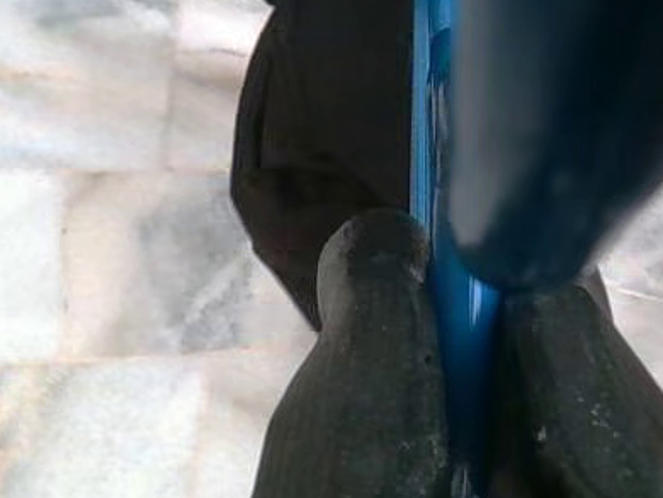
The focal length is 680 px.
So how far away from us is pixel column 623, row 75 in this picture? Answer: 2.6 in
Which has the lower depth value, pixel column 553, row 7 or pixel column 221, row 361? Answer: pixel column 553, row 7
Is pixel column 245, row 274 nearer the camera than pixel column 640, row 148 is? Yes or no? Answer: no
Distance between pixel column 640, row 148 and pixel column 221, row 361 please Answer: 31.2 in
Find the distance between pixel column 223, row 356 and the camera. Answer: 33.0 in
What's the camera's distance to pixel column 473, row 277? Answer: 3.1 in
